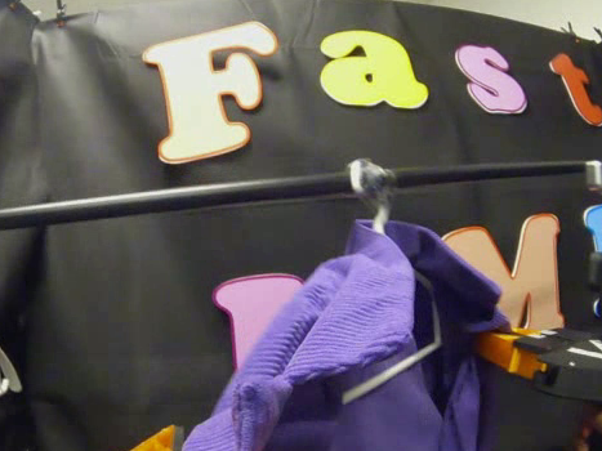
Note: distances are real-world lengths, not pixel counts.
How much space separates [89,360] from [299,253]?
0.387m

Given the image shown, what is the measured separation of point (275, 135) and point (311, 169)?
0.308 ft

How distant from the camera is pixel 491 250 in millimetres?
667

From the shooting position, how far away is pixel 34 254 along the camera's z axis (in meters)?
0.532

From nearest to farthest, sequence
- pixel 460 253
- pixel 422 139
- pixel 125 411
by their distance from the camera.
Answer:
1. pixel 125 411
2. pixel 460 253
3. pixel 422 139

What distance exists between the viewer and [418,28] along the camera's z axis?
2.817 feet

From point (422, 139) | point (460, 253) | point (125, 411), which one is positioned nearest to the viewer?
point (125, 411)

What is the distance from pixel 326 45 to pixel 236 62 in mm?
205

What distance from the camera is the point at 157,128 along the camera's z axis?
2.282ft

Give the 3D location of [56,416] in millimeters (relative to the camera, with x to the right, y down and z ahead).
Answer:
(-372, 358, 509)

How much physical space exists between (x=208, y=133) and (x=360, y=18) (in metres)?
0.500

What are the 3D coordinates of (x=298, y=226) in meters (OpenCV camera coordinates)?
(-0.003, 0.001, 0.667)

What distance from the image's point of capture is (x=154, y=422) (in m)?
0.550

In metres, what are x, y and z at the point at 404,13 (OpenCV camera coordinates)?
(0.290, -0.577, 0.873)

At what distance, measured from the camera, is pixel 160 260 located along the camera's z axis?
24.22 inches

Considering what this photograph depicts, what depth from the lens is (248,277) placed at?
0.633 m

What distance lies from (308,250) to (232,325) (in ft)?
0.589

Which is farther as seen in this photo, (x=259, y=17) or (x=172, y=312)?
(x=259, y=17)

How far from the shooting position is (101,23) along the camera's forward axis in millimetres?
763

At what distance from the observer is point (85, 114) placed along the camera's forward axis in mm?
678

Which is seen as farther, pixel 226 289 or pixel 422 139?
pixel 422 139

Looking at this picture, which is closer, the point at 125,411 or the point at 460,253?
the point at 125,411

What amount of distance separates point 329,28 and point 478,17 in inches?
19.30
